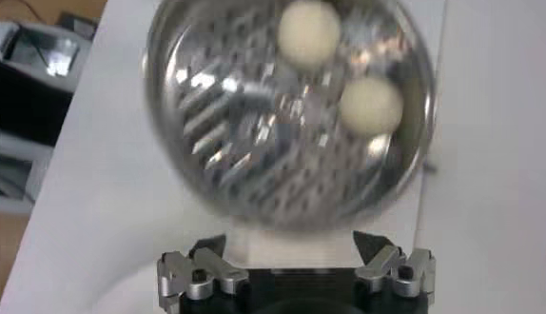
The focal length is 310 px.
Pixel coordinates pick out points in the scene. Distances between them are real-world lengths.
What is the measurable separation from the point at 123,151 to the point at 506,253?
66.9 cm

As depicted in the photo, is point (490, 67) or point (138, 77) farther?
point (490, 67)

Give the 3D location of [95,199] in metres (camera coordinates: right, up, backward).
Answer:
(-0.257, -0.061, -0.452)

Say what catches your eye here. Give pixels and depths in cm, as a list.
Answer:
- steamer [208,129]: 35.7 cm

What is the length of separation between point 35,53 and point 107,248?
0.863 metres

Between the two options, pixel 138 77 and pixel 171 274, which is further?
pixel 138 77

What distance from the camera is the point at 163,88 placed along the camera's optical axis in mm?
341

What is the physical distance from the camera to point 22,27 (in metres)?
0.954

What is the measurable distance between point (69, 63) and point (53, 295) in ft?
2.700

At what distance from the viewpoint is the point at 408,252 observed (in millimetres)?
525

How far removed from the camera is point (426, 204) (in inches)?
21.15

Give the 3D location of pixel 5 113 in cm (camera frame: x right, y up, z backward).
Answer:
(-64.4, 10.4, -75.9)

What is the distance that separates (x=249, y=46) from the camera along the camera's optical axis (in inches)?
15.00

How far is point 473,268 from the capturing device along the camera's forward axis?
52.4 cm

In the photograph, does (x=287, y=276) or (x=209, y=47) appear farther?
(x=209, y=47)

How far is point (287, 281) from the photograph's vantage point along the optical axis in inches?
6.08

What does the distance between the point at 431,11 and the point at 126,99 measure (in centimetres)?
58.7

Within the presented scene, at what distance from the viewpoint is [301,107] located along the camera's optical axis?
0.383 m
